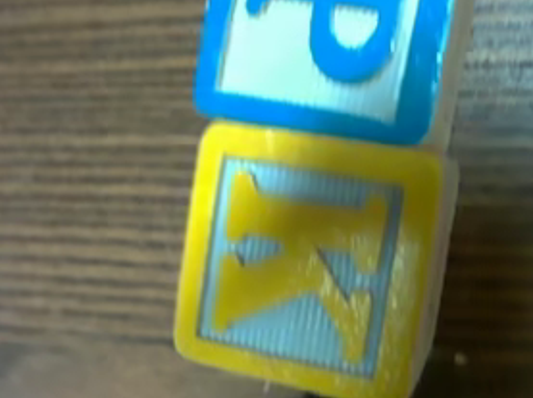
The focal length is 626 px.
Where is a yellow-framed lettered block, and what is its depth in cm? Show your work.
Position in the image: (310, 270)
Opposite edges: (185, 247), (438, 284)
Apparent size = √((438 - 185)² + (284 - 247)²) = 256 px
True size ≈ 3.1 cm
Depth = focal length · true size / apparent size = 626 · 3.1 / 256 = 7.6 cm
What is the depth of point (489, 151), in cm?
9.9
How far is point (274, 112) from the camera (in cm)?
7.5
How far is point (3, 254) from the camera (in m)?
0.119
